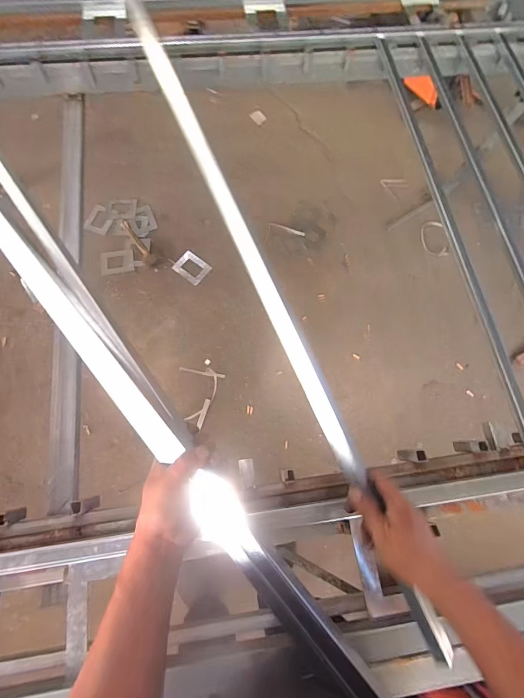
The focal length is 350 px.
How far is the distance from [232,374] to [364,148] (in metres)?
1.460

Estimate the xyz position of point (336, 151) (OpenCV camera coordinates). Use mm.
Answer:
(424, -1131, 1999)

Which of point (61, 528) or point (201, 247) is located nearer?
point (61, 528)

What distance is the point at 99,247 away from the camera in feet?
5.553

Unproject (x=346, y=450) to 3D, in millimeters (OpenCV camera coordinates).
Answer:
(109, 130, 467)

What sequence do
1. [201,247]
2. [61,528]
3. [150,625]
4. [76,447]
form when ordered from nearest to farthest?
1. [150,625]
2. [61,528]
3. [76,447]
4. [201,247]

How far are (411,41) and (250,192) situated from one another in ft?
3.928

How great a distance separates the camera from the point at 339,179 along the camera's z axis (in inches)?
78.11

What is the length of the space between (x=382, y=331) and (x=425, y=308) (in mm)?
265

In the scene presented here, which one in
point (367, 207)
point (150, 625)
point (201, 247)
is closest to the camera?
point (150, 625)

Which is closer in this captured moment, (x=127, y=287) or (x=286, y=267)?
(x=127, y=287)

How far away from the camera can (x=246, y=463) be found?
648 mm

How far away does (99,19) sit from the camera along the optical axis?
100.5 centimetres

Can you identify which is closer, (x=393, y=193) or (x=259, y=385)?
(x=259, y=385)

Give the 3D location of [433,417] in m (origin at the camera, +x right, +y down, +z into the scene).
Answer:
(0.752, 0.300, 1.593)

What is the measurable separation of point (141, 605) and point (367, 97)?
2481mm

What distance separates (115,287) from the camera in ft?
5.413

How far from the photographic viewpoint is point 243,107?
2.078m

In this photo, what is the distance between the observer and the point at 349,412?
1.638 m

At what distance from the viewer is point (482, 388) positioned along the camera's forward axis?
1619 mm

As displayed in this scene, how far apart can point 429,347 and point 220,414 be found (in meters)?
0.995

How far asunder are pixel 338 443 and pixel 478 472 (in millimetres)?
402

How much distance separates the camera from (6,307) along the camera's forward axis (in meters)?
1.573
